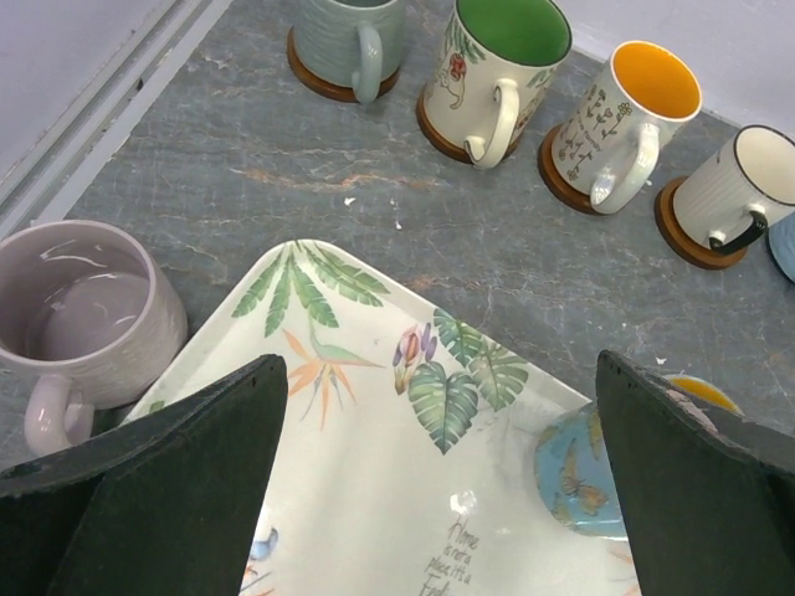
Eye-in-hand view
the pale pink mug at pixel (78, 318) forward distance from tips along the gripper's axis: 0.14 meters
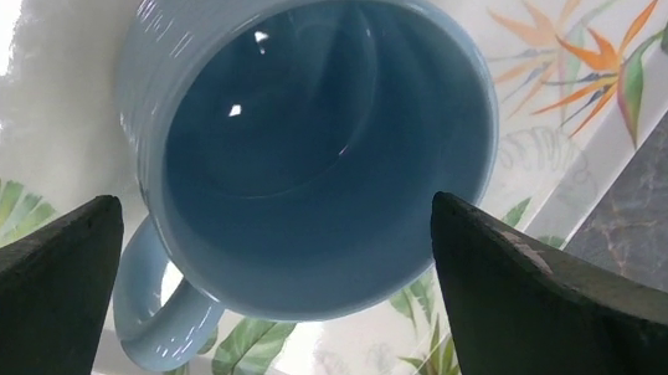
the light blue cup at pixel (309, 133) forward distance from tips along the gripper's axis: 0.05 meters
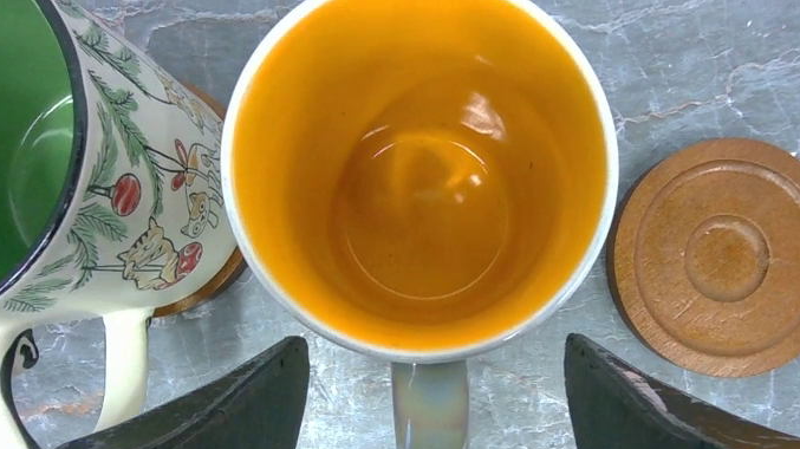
the floral mug at pixel (110, 200) forward distance from tips along the gripper's axis: 0.02 meters
